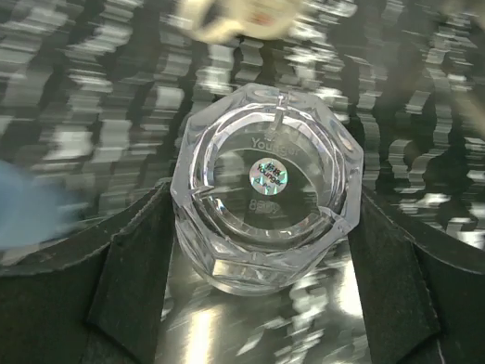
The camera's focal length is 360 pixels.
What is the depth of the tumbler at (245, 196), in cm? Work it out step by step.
True span ≈ 7.2 cm
Endpoints: (181, 248), (339, 122)
Span in the image = √((339 - 181)² + (248 - 122)²) = 202 px
Depth = focal length · true span / span in the image = 360 · 7.2 / 202 = 12.8 cm
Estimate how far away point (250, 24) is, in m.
0.396
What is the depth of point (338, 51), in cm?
40.3
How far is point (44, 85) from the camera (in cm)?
44.4
